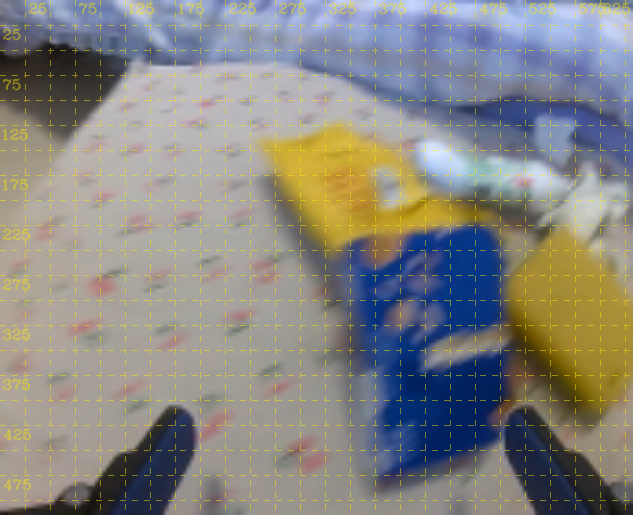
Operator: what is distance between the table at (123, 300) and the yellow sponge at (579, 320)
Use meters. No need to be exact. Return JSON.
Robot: {"estimate_m": 0.22}
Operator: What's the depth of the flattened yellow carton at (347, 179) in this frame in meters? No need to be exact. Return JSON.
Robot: {"estimate_m": 0.19}
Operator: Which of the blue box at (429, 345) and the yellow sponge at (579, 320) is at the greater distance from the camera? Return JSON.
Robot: {"estimate": "yellow sponge"}
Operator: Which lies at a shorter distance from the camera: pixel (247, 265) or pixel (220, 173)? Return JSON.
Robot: {"estimate": "pixel (247, 265)"}
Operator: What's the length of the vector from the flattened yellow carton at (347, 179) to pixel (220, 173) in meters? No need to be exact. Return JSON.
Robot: {"estimate_m": 0.08}
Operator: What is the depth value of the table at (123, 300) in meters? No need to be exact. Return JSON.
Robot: {"estimate_m": 0.18}
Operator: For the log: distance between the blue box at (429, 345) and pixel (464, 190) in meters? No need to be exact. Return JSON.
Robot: {"estimate_m": 0.12}
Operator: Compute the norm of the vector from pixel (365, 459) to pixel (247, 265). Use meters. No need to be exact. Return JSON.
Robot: {"estimate_m": 0.11}
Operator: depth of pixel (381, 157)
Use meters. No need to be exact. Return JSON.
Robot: {"estimate_m": 0.21}
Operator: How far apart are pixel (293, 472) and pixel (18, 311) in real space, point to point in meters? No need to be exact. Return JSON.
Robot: {"estimate_m": 0.17}
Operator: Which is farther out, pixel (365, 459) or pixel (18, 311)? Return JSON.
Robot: {"estimate": "pixel (18, 311)"}
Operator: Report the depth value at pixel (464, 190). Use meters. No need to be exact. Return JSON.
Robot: {"estimate_m": 0.22}
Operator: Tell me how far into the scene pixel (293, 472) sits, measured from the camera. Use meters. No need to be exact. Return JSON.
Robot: {"estimate_m": 0.14}
